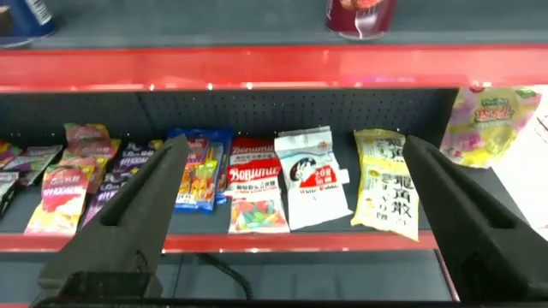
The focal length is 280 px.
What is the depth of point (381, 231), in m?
0.584
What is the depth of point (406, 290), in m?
0.878
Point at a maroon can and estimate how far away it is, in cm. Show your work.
Pixel: (360, 15)
Endpoints: (326, 20), (390, 20)
Apparent size = 390 - 326 = 64 px
Real size ≈ 6.0 cm
Depth = focal length * real size / apparent size = 280 * 6.0 / 64 = 26.2 cm
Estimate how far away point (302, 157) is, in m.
0.654
